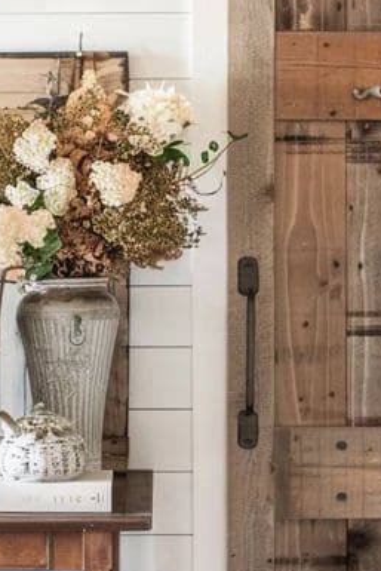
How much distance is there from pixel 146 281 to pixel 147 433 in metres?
0.32

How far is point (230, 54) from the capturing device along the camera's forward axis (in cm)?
300

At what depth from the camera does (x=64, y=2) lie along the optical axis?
3.02m

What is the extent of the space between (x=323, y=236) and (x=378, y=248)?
0.12m

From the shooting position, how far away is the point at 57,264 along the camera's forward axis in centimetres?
278

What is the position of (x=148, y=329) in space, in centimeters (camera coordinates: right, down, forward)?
(-9, 9, 304)

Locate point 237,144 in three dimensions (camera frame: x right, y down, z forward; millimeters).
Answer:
(97, -290, 3003)

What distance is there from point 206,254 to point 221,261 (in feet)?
0.11

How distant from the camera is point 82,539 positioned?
103 inches

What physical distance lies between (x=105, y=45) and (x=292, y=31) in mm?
388

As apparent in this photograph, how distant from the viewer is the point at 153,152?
8.91 feet

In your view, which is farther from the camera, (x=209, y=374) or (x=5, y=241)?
(x=209, y=374)

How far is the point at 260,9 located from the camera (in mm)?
2997

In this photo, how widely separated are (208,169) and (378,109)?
0.37 m

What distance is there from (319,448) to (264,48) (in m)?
0.83

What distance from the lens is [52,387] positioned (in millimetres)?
2781

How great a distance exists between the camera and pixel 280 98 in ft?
9.87

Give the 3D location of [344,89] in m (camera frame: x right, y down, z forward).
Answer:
(0.32, -0.40, 3.01)

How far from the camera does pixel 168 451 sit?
3.04 meters

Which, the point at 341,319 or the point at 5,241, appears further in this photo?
the point at 341,319
